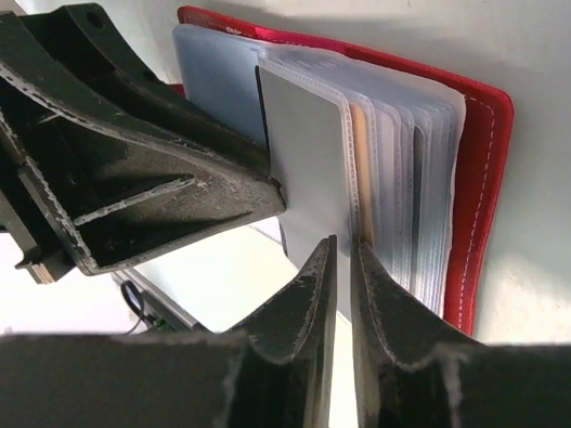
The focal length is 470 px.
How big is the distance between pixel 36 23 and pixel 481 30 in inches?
6.68

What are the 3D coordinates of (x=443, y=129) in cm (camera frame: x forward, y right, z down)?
(11.4, 4.0, -2.1)

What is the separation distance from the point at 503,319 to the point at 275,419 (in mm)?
115

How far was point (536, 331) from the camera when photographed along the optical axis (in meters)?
0.129

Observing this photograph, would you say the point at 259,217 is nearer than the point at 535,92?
No

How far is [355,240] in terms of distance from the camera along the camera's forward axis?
0.466 ft

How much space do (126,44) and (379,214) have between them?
0.467 ft

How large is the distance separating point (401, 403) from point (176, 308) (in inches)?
19.82

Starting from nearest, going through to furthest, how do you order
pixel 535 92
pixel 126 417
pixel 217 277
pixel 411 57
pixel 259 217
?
1. pixel 126 417
2. pixel 535 92
3. pixel 411 57
4. pixel 259 217
5. pixel 217 277

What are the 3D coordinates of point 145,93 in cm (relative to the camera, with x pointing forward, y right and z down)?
(19.4, -5.5, -4.8)

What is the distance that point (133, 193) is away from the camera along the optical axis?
0.186 meters

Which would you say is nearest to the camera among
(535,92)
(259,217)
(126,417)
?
(126,417)

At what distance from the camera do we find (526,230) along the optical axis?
0.117 meters

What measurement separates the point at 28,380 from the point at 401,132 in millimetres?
100

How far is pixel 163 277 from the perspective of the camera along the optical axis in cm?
50.6

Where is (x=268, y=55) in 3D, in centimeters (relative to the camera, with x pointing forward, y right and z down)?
(15.7, -0.5, -5.3)

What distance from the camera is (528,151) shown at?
10.7 cm

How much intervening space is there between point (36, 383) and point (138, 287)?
2.046ft

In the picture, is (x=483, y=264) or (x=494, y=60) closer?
(x=494, y=60)

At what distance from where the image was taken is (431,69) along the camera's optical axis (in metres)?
0.119

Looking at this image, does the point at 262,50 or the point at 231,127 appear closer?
the point at 262,50

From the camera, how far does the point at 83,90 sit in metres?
0.179

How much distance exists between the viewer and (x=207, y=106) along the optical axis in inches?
8.22
